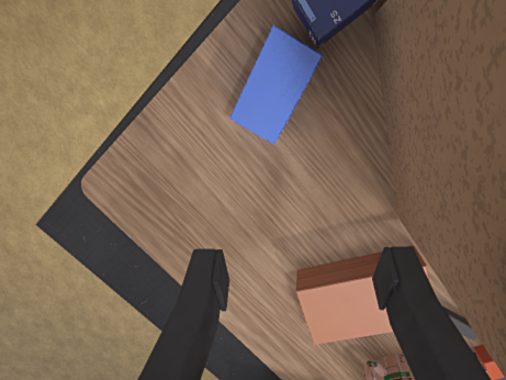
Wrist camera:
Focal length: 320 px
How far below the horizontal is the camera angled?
70°
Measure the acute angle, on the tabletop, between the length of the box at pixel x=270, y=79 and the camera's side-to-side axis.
62°
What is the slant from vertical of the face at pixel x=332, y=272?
0°
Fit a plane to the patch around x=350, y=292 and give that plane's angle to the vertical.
90°
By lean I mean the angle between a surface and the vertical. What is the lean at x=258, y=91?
90°
